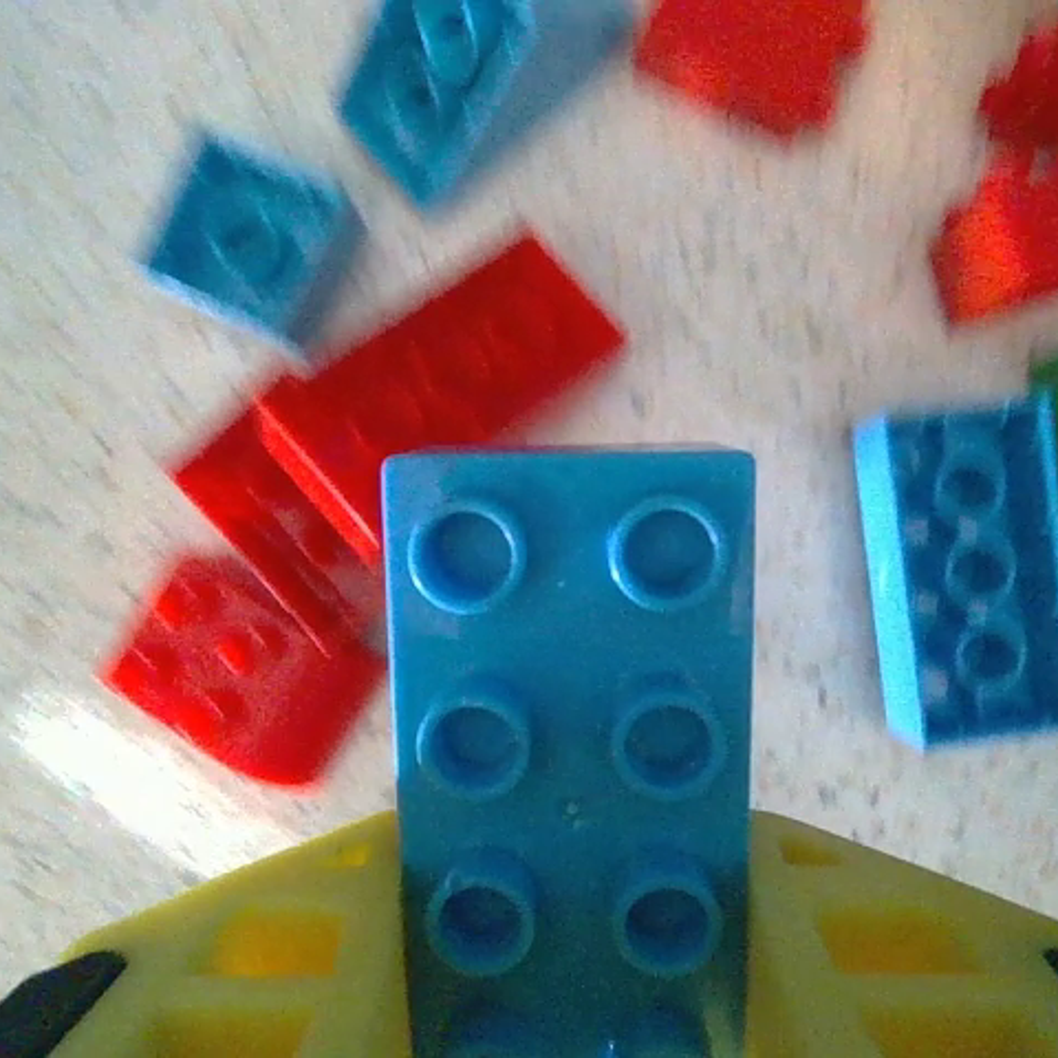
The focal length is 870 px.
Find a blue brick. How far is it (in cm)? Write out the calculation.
Pixel: (569, 589)
Edges: (397, 753), (748, 753)
Size in the image = 748 - 397 = 351 px
Real size: about 3.0 cm
Depth = focal length * real size / size in the image = 870 * 3.0 / 351 = 7.4 cm
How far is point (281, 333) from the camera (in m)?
0.167
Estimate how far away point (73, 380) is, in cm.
19.0
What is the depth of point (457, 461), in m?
0.073
